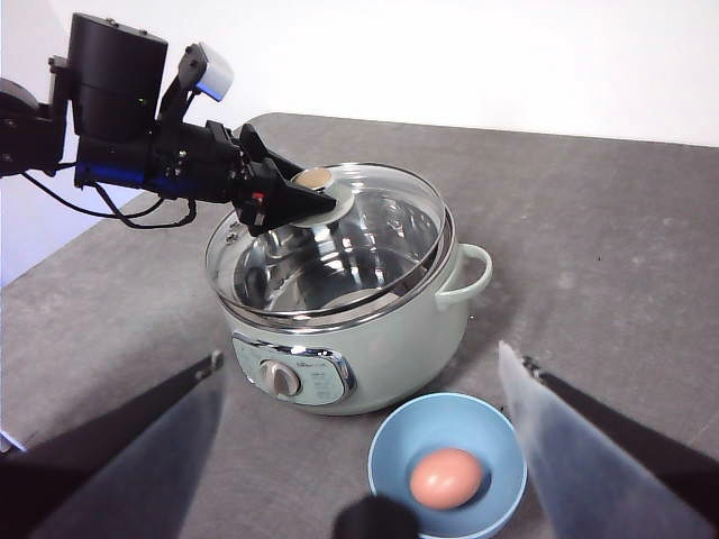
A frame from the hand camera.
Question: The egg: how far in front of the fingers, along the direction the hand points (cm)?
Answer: 19.0 centimeters

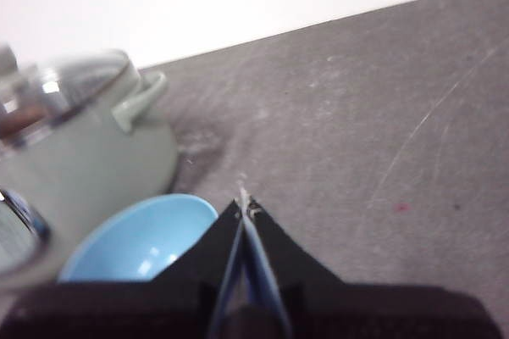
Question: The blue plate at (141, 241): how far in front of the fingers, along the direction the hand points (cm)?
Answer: 14.2 centimeters

